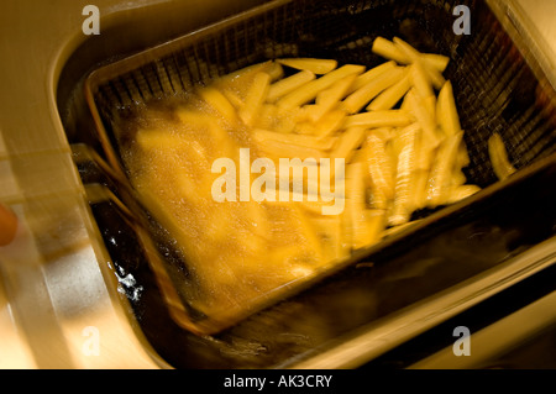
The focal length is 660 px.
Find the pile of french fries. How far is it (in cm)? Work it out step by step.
Pixel: (316, 126)
Endpoints: (139, 188), (457, 124)
Size in the image = √((457 - 139)² + (188 - 124)²) = 324 px
True size ≈ 24.9 cm
Depth = focal length × true size / size in the image = 660 × 24.9 / 324 = 50.7 cm
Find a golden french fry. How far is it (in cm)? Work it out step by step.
Pixel: (404, 179)
Endpoints: (398, 225), (410, 127)
Size in the image = √((410 - 398)² + (225 - 127)²) = 99 px
True size ≈ 7.4 cm
Depth = focal length × true size / size in the image = 660 × 7.4 / 99 = 49.3 cm
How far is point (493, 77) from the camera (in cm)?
52.4
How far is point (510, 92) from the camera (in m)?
0.514
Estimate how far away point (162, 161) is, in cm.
49.3
